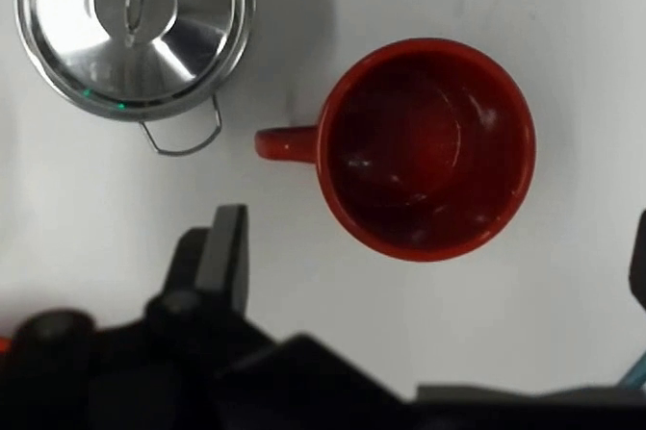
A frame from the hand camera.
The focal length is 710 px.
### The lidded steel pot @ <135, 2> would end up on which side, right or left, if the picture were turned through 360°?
Left

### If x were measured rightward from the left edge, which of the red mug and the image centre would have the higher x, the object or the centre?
The object

